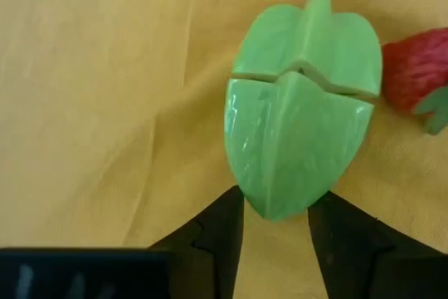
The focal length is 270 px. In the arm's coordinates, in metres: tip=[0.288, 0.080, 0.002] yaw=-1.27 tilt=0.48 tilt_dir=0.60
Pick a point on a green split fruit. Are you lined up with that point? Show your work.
Green split fruit: at (300, 112)
Going straight down, the gripper lands at: (277, 199)
Offset right in the picture ≈ 0.010 m
Offset up in the picture ≈ 0.027 m
Picture right, in the arm's axes = (cos(yaw), sin(yaw)) = (cos(-1.27), sin(-1.27)) = (0.296, -0.955)
Picture up, in the arm's axes = (-sin(yaw), cos(yaw)) = (0.955, 0.296)
Move = offset right × picture right + offset up × picture up = 0.010 × (0.296, -0.955) + 0.027 × (0.955, 0.296) = (0.029, -0.002) m
Target = tip + move = (0.288, 0.080) + (0.029, -0.002) = (0.317, 0.078) m
Length of the move = √(0.029² + (-0.002)²) = 0.029 m
Lined up (within 0.02 m)? 0.029 ≥ 0.02, so no
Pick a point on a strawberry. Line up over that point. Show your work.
Strawberry: at (425, 66)
Going straight down, the gripper lands at: (277, 199)
Offset right in the picture ≈ 0.052 m
Offset up in the picture ≈ 0.045 m
Picture right, in the arm's axes = (cos(yaw), sin(yaw)) = (cos(-1.27), sin(-1.27)) = (0.296, -0.955)
Picture up, in the arm's axes = (-sin(yaw), cos(yaw)) = (0.955, 0.296)
Move = offset right × picture right + offset up × picture up = 0.052 × (0.296, -0.955) + 0.045 × (0.955, 0.296) = (0.058, -0.036) m
Target = tip + move = (0.288, 0.080) + (0.058, -0.036) = (0.346, 0.044) m
Length of the move = √(0.058² + (-0.036)²) = 0.068 m
Lined up before moving (within 0.02 m)? 0.068 ≥ 0.02, so no
